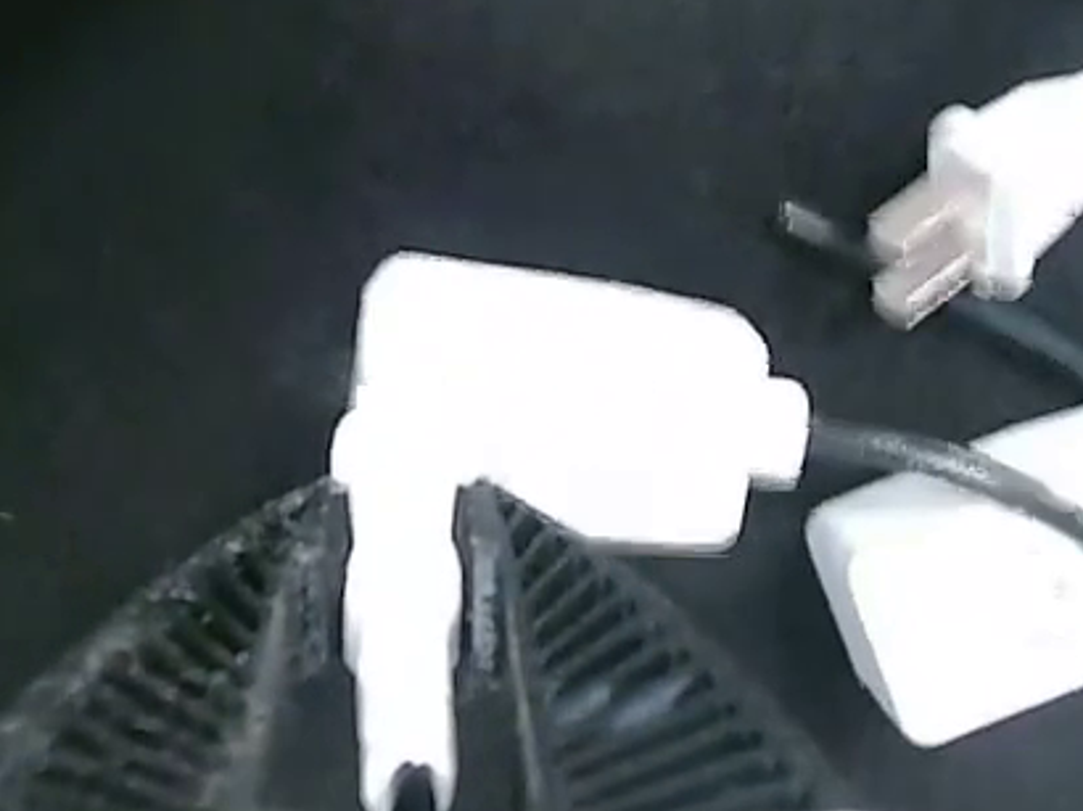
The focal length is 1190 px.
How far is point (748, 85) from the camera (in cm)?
14.4
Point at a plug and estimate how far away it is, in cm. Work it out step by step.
Pixel: (1015, 167)
Endpoints: (963, 107), (1081, 212)
Apparent span = √((1081 − 963)² + (212 − 107)²) = 158 px
True span ≈ 1.9 cm
Distance from the camera = focal length × true span ÷ apparent span = 1190 × 1.9 ÷ 158 = 14.3 cm
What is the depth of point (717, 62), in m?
0.143
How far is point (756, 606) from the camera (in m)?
0.170
